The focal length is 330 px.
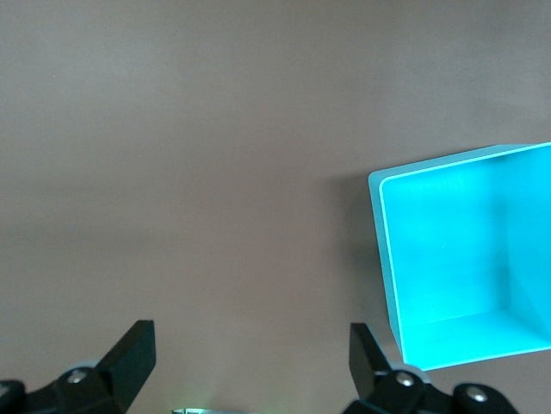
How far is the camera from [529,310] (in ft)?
1.806

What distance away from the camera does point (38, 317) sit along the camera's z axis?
624 millimetres

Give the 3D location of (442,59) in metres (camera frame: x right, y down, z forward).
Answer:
(0.250, -0.226, 0.499)

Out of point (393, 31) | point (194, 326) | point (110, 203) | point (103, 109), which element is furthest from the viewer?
point (194, 326)

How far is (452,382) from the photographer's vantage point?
650mm

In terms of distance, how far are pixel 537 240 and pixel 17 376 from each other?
0.974 meters

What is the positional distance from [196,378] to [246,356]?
11.3cm

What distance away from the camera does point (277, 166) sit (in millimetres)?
544

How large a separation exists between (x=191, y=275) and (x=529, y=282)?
0.571 m

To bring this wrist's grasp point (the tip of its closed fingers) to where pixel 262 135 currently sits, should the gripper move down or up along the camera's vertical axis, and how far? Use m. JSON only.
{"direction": "up", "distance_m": 0.175}

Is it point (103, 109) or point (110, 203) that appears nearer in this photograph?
point (103, 109)

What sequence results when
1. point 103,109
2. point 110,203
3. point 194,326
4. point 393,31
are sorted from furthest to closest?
point 194,326 → point 110,203 → point 103,109 → point 393,31

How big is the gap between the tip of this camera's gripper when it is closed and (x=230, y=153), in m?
0.410

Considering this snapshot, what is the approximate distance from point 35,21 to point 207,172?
334 mm

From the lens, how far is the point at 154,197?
560 millimetres

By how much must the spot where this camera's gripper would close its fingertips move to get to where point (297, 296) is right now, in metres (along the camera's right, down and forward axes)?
(0.047, 0.100, 0.441)

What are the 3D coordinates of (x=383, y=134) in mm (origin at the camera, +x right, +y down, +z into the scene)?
(169, -117, 529)

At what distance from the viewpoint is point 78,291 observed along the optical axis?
609 millimetres

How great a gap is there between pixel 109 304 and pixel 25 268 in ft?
0.532

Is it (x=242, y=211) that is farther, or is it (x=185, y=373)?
(x=185, y=373)

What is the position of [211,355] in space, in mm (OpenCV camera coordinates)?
(-128, 284, 641)

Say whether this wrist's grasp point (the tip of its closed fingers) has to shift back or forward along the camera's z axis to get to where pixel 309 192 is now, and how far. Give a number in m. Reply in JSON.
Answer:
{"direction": "forward", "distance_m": 0.392}

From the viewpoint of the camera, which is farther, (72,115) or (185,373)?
(185,373)

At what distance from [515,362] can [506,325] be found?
0.147 m

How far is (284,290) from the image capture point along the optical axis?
0.602m

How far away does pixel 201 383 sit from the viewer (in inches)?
25.94

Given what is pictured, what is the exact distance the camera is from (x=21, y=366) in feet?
2.143
